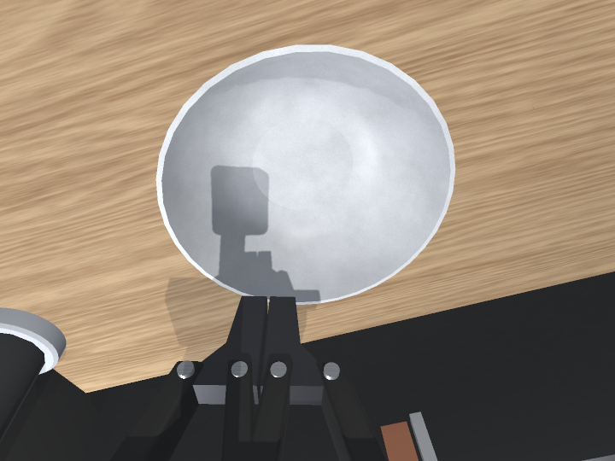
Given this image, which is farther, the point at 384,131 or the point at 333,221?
the point at 333,221

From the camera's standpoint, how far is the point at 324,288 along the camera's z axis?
0.273 metres

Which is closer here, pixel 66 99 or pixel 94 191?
pixel 66 99

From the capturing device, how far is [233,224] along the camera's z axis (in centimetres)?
26.3

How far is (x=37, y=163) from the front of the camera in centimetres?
24.2

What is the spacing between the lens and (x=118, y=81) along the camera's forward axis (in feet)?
0.704

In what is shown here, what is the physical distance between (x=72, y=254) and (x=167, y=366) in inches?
7.22

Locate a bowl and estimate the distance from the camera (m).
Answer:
(306,173), 0.261 m

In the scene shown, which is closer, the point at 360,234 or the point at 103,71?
the point at 103,71

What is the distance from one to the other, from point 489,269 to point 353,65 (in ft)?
0.886

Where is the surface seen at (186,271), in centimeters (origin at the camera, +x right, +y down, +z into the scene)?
(-11.2, 3.8, 31.5)

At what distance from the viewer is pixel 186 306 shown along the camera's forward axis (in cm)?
34.4

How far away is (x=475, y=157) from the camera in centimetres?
27.1

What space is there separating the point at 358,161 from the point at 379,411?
2.581 metres

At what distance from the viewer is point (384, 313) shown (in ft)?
1.247

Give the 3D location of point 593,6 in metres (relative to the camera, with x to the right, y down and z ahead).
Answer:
(0.180, -0.141, 0.213)

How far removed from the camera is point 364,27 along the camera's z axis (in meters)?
0.209

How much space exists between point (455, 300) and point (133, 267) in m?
0.333
